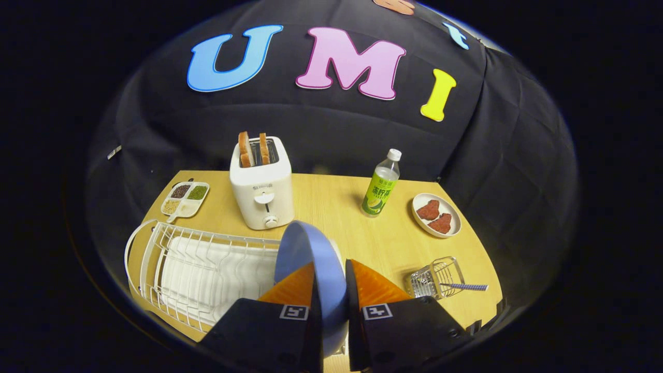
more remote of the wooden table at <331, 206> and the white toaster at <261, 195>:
the wooden table
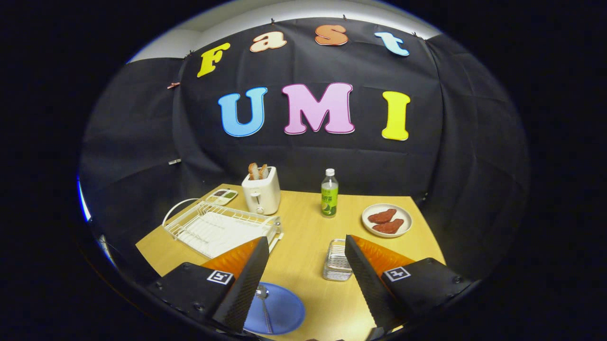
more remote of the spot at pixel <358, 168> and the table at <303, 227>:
the spot at pixel <358, 168>
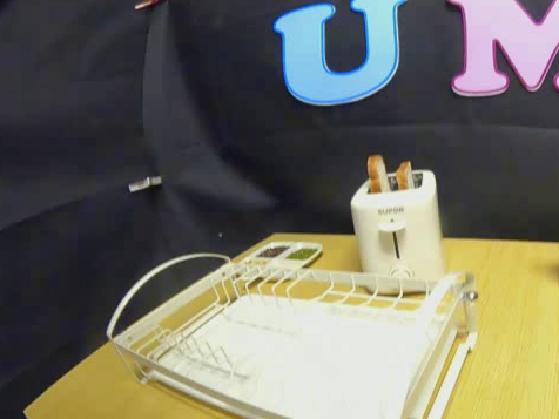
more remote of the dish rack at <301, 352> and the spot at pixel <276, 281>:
the spot at pixel <276, 281>
